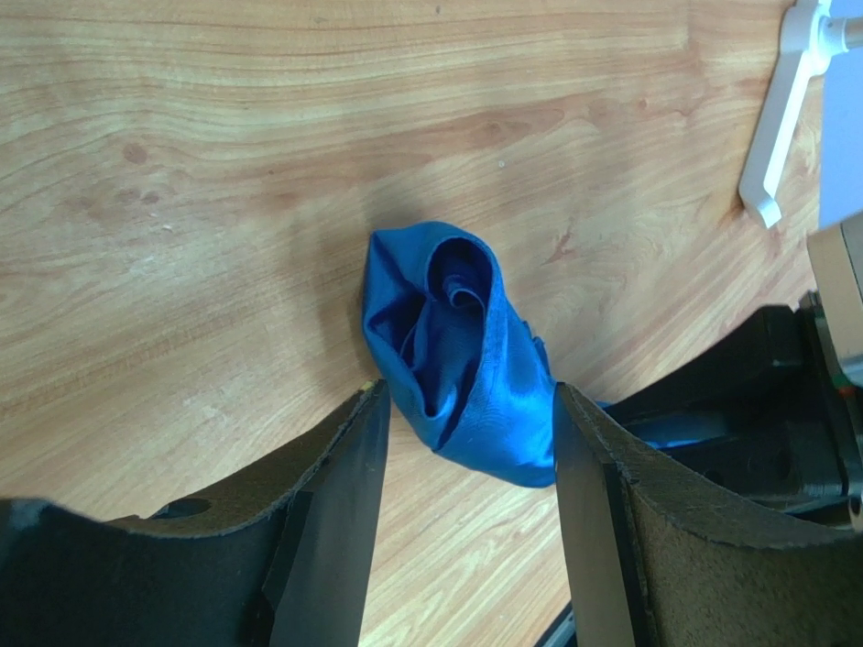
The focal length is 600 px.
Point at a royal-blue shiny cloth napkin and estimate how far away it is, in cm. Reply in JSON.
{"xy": [459, 355], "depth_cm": 19.1}
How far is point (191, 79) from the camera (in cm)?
15.8
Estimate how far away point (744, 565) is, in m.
0.04
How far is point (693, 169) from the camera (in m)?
0.40
